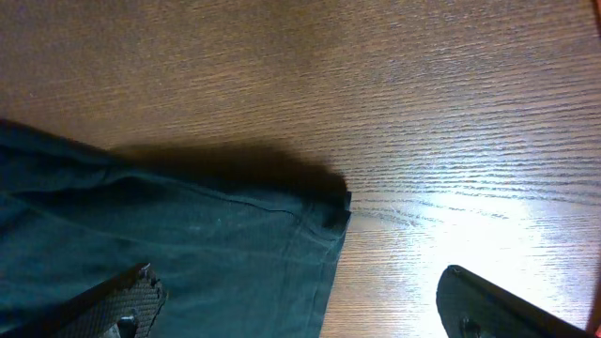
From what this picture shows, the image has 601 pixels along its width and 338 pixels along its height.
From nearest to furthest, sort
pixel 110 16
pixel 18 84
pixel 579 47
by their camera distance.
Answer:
pixel 579 47 → pixel 110 16 → pixel 18 84

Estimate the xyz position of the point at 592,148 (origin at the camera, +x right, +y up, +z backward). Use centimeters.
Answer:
(14.8, 1.0, -15.2)

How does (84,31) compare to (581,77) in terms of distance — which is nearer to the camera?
(581,77)

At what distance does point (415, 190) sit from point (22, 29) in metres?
0.24

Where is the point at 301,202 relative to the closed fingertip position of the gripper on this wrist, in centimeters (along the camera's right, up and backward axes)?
(0.3, 1.4, -8.9)

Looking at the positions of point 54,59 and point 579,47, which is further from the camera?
point 54,59

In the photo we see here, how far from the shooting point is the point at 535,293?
0.19 meters

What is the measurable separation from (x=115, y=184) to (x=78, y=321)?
6.13 inches

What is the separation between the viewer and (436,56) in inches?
5.69

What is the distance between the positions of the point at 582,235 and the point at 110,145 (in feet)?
0.94

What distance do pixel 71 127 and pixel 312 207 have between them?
15.9 cm

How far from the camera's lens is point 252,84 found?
0.16m

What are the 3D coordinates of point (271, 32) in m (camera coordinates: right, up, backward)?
(-0.013, 0.067, -0.150)

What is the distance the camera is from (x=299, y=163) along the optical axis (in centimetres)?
17.8

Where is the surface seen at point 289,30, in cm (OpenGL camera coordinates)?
(-0.4, 6.7, -14.9)

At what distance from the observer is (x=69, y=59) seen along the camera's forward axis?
17.1 cm

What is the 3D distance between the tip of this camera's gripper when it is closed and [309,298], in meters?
0.14

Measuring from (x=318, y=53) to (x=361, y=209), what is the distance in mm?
93

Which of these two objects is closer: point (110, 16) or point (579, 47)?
point (579, 47)

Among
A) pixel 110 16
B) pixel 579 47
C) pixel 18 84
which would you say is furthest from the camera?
pixel 18 84

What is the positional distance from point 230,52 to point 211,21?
17mm

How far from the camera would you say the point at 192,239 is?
206mm

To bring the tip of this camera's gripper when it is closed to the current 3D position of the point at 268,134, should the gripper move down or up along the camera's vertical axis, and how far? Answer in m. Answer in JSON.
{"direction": "up", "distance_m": 0.054}

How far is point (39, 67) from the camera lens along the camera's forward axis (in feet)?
0.57

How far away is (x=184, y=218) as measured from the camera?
19.8cm

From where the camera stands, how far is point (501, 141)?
157 millimetres

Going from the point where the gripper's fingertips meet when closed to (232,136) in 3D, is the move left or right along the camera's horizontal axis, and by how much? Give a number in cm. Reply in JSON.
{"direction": "left", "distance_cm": 3.8}
